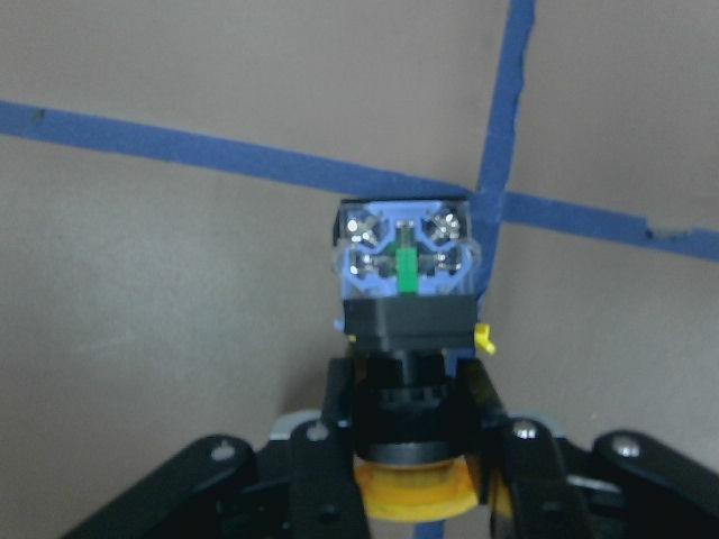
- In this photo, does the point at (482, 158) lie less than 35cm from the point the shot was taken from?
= Yes.
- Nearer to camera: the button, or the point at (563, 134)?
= button
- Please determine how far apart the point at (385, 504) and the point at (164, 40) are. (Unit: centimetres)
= 14.8
